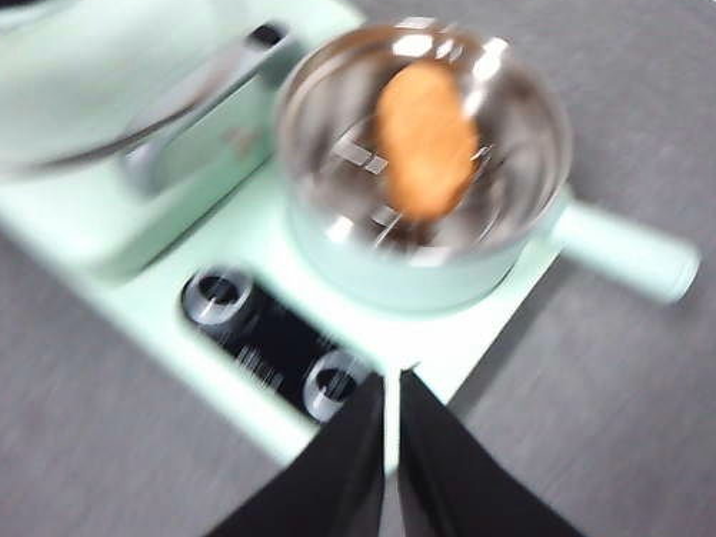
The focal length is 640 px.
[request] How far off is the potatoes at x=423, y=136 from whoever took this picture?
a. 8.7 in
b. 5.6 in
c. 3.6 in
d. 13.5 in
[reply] d.
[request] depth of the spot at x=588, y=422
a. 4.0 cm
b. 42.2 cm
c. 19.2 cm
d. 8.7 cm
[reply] b.
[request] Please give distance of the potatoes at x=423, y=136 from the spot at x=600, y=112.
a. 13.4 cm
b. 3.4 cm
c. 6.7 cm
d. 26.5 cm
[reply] d.
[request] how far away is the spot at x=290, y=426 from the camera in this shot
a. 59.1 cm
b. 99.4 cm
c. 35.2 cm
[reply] c.
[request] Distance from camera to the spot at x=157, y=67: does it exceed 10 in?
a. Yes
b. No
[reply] a.
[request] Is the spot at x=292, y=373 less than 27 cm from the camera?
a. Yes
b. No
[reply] b.
